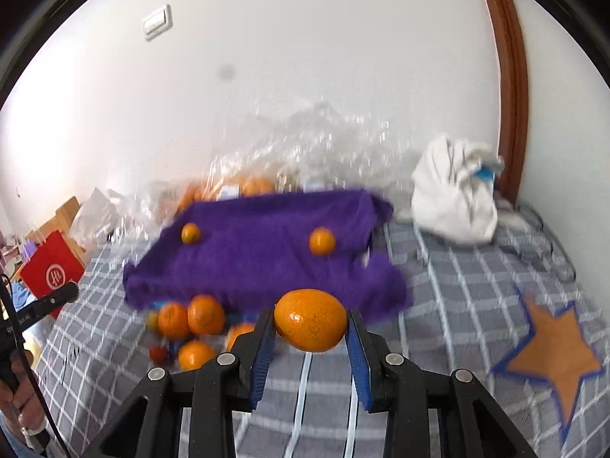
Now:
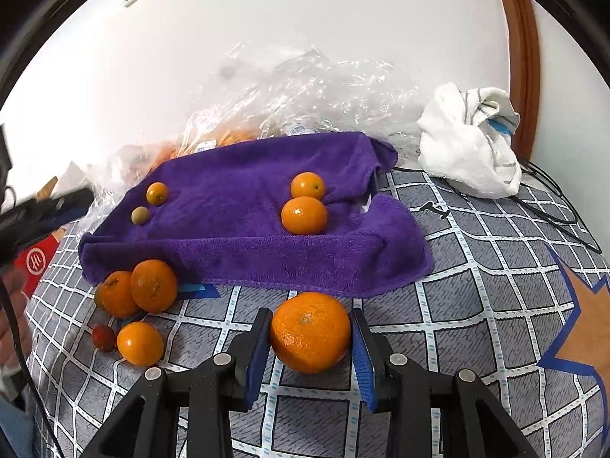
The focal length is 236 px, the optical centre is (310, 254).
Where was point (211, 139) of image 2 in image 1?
[234, 183]
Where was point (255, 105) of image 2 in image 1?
[272, 154]
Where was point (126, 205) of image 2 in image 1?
[164, 243]
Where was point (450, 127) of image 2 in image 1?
[436, 186]
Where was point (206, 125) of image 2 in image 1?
[229, 169]
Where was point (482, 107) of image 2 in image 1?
[467, 161]
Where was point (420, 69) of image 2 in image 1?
[417, 118]
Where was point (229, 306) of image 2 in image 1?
hidden
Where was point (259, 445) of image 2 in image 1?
[292, 423]
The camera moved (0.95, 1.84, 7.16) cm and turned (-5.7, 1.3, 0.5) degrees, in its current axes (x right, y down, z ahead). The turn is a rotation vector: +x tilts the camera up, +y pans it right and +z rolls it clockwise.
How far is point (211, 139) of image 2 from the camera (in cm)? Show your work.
Same point in image 1: (234, 183)
Lens distortion: too large to triangulate
Estimated depth ≈ 36.0 cm
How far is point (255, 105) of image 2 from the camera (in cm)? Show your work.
Same point in image 1: (272, 154)
Lens distortion: too large to triangulate
Estimated depth ≈ 35.6 cm
